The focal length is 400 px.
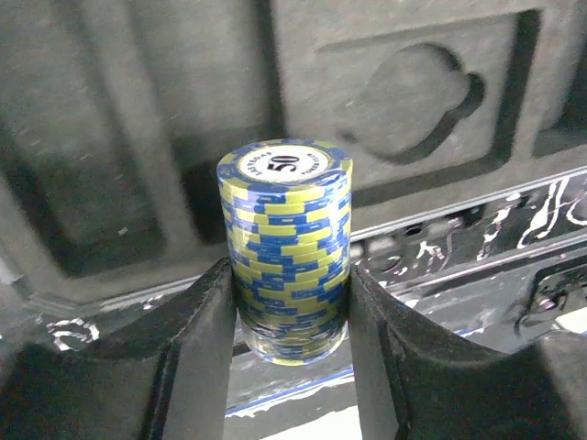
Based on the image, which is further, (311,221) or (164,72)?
(164,72)

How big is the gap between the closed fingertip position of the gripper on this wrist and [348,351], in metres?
0.194

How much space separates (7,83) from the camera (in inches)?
4.80

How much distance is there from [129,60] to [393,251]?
0.200m

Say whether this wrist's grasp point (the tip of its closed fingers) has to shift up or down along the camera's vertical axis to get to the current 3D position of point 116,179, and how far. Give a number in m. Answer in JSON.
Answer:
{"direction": "up", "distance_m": 0.035}

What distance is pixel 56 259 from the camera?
0.143m

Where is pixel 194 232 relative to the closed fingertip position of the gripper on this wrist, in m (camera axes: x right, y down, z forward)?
(-0.038, -0.014, 0.006)

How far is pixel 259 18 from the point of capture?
135mm

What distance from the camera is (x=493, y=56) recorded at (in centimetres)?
16.2

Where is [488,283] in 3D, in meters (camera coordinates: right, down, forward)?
(0.163, 0.053, 0.328)

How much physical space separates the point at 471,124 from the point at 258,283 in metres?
0.123

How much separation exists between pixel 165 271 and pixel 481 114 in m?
0.153

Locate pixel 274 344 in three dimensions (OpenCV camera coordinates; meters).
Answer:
(-0.006, 0.042, 0.133)

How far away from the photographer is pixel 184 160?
156 millimetres

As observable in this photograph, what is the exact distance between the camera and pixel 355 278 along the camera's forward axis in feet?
0.417

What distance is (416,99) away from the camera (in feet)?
0.557

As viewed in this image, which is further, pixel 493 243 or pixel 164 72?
pixel 493 243

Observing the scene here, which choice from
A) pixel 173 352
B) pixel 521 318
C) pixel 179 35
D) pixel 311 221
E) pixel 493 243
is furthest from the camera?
pixel 521 318

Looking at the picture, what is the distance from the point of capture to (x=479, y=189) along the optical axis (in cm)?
18.4

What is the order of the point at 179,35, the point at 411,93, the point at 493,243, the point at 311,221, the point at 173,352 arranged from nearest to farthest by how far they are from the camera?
the point at 173,352 → the point at 311,221 → the point at 179,35 → the point at 411,93 → the point at 493,243

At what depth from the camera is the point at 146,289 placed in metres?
0.159

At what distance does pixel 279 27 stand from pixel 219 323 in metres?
0.089

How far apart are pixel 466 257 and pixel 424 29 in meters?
0.201

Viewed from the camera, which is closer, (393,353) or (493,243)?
(393,353)

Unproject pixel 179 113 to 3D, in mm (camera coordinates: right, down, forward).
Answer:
(-42, -39, 147)

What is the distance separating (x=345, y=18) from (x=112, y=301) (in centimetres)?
13.4

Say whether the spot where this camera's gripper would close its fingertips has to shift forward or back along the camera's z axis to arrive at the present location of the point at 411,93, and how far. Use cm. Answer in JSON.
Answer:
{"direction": "forward", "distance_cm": 1.9}
